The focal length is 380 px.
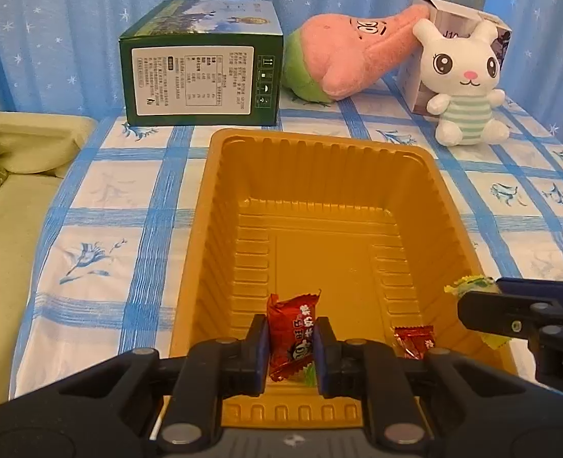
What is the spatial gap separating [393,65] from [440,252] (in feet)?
1.18

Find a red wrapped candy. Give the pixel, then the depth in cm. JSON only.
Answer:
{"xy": [291, 333], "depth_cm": 14.3}

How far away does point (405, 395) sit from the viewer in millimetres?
72

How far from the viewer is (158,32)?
0.40m

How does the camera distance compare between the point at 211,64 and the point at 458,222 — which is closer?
the point at 458,222

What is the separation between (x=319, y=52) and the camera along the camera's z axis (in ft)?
1.64

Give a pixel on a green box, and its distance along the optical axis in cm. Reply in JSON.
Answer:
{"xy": [202, 63], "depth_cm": 42.6}

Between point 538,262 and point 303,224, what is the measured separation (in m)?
0.27

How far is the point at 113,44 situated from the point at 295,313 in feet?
3.06

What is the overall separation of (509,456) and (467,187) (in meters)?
0.45

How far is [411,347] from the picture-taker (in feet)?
0.86

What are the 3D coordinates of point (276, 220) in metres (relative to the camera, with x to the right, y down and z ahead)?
(-0.005, -0.008, 0.364)

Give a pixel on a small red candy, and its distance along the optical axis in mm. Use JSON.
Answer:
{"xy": [413, 341], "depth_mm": 267}

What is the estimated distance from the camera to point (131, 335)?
269mm

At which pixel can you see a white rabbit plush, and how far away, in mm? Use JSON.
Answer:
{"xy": [462, 83], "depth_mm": 451}

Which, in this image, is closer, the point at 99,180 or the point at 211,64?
the point at 99,180

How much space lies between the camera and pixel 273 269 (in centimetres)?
32.5

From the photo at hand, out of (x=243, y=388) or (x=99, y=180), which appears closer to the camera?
(x=243, y=388)

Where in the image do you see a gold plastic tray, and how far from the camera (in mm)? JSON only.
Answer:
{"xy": [253, 195], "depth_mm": 377}

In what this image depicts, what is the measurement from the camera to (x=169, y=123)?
47.5cm

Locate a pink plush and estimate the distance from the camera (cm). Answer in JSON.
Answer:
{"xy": [355, 57], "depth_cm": 49.0}

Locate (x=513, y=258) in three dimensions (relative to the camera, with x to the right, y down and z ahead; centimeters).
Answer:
(25.3, 3.1, 36.0)

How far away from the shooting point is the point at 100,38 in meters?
0.81
